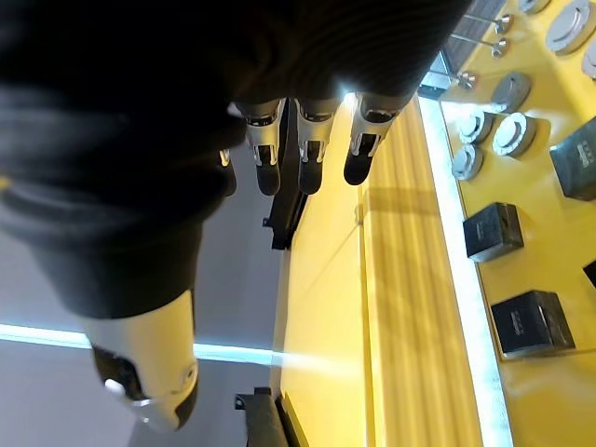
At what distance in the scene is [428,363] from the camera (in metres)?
0.141

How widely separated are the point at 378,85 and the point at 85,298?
9.8 centimetres

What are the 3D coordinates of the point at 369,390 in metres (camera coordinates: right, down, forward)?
(0.040, 0.076, 0.138)

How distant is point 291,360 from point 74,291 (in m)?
0.312

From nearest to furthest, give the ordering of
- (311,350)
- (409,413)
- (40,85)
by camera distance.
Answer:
(40,85) < (409,413) < (311,350)

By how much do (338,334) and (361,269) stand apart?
0.053m

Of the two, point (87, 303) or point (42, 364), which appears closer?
point (87, 303)

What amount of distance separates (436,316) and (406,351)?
28 millimetres

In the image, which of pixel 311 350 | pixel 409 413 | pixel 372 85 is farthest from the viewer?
pixel 311 350

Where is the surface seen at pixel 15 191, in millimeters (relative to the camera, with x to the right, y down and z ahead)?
(-48, -8, 49)

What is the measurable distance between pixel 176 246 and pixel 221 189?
0.016m

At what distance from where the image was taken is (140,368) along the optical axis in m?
0.083

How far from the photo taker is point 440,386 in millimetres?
136

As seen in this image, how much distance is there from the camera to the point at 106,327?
0.233 ft

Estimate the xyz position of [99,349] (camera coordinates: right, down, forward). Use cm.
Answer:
(-5.2, 3.1, 7.7)

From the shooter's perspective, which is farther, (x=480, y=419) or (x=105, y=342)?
(x=480, y=419)

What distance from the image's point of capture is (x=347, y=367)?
16.6cm

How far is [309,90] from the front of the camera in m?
0.063

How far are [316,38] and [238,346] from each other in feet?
2.839

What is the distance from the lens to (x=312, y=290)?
29.4 centimetres

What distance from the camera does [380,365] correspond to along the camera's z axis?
0.137 metres

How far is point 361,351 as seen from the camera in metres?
0.150

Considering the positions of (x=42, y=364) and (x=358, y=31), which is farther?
(x=42, y=364)
